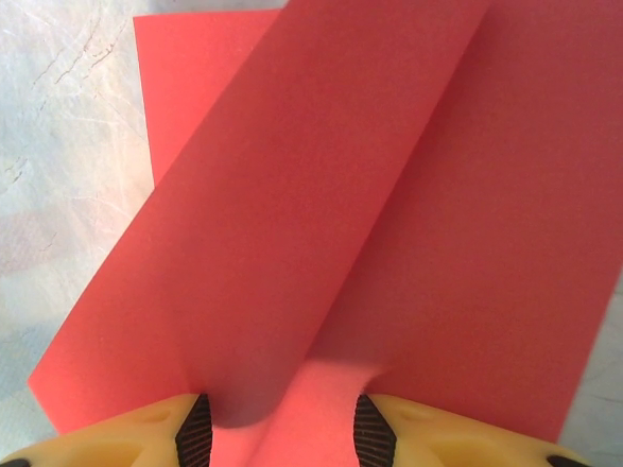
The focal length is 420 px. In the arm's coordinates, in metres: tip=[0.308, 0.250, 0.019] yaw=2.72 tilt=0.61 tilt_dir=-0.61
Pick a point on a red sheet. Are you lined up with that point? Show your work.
Red sheet: pixel (468, 308)
Where the gripper would land, going straight down: (308, 389)
Offset right in the image ~ 0.032 m
Offset up in the image ~ 0.031 m
Image right, in the arm's axes = (cos(yaw), sin(yaw)) = (cos(2.72), sin(2.72)) = (-0.912, 0.409)
Image up, in the arm's axes = (-sin(yaw), cos(yaw)) = (-0.409, -0.912)
Move = offset right * image right + offset up * image up = 0.032 * (-0.912, 0.409) + 0.031 * (-0.409, -0.912) = (-0.042, -0.015) m
Target = tip + move = (0.308, 0.250) + (-0.042, -0.015) = (0.266, 0.235) m
Distance to move = sqrt((-0.042)**2 + (-0.015)**2) = 0.045 m
Lined up (within 0.02 m)? 0.045 >= 0.02, so no
